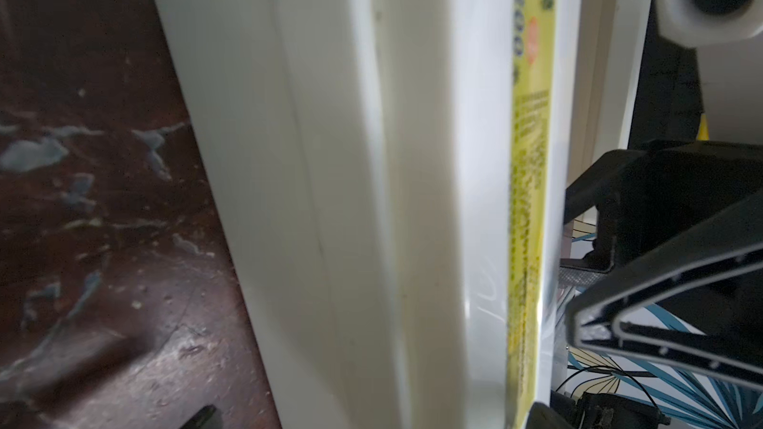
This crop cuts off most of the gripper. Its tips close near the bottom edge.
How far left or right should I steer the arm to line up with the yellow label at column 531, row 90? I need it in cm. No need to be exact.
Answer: right by 3
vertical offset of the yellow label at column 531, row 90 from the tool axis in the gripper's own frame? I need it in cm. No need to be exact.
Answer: up by 8
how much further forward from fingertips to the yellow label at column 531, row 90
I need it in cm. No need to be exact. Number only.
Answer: 1
